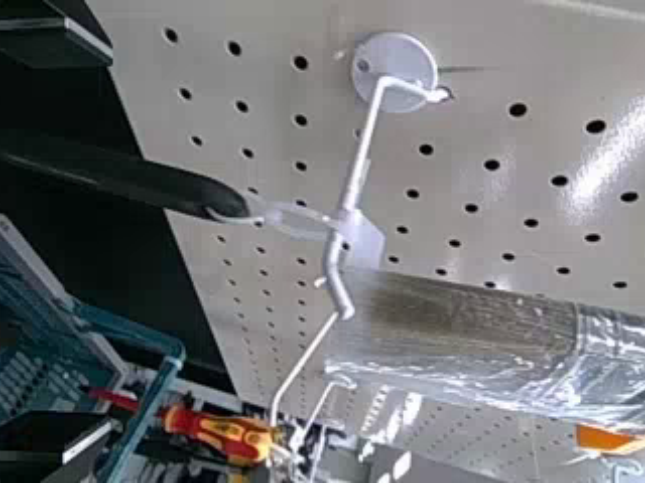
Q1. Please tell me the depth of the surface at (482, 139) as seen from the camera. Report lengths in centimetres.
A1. About 18.0 centimeters from the camera.

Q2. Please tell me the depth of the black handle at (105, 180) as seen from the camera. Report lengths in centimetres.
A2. About 12.8 centimeters from the camera.

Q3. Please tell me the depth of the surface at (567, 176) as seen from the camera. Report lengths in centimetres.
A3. About 18.1 centimeters from the camera.

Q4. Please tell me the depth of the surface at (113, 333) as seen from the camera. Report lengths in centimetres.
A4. About 42.2 centimeters from the camera.

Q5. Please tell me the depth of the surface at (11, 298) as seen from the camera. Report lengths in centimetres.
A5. About 43.5 centimeters from the camera.

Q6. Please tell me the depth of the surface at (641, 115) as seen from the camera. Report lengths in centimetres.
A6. About 15.2 centimeters from the camera.

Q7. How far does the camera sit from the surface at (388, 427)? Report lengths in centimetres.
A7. The depth is 56.0 centimeters.

